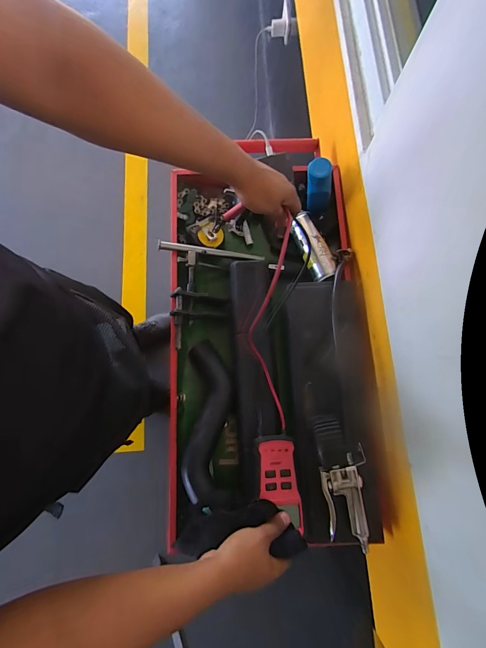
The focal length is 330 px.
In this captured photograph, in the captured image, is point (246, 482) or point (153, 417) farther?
point (153, 417)

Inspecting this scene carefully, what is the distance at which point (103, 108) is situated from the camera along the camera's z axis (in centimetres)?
28.8

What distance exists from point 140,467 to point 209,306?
686 mm

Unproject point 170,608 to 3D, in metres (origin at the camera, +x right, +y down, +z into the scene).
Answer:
(-0.076, 0.295, 0.345)

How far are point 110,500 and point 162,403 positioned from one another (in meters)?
0.332

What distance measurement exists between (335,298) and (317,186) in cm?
20.5

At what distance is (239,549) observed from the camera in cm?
42.2

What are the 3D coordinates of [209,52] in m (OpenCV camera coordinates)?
(-0.183, -1.471, 1.757)

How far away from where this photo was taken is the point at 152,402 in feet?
3.864

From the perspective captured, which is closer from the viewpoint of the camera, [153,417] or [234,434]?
[234,434]

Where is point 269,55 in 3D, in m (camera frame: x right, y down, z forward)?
(0.117, -1.190, 1.445)

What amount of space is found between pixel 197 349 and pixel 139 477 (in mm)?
649

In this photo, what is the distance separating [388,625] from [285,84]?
1893 millimetres

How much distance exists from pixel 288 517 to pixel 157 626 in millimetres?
221

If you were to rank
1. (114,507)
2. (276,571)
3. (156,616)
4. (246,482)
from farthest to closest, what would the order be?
(114,507) > (246,482) > (276,571) > (156,616)

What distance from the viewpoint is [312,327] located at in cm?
59.3

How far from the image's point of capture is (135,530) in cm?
88.7

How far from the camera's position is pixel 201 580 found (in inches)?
14.87

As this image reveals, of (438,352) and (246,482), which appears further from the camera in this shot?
(438,352)

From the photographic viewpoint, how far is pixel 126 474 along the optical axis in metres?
1.053

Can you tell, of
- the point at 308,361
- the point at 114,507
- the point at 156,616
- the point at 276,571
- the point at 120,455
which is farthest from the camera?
the point at 120,455

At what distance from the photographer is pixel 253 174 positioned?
0.445m

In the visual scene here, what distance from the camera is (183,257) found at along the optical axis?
0.620m
